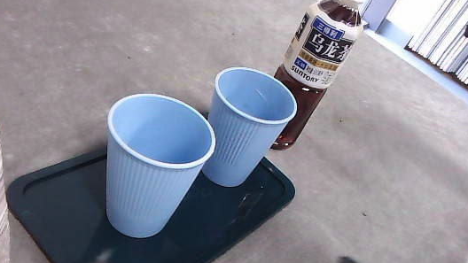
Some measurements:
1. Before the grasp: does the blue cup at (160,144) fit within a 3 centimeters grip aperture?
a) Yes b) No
b) No
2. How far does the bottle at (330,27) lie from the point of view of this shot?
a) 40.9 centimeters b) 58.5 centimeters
a) 40.9 centimeters
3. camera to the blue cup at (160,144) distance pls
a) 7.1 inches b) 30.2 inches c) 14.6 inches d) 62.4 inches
c) 14.6 inches
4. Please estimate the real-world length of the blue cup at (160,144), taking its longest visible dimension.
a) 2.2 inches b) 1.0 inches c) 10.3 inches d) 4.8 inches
d) 4.8 inches
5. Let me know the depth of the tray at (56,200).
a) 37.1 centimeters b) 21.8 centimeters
a) 37.1 centimeters
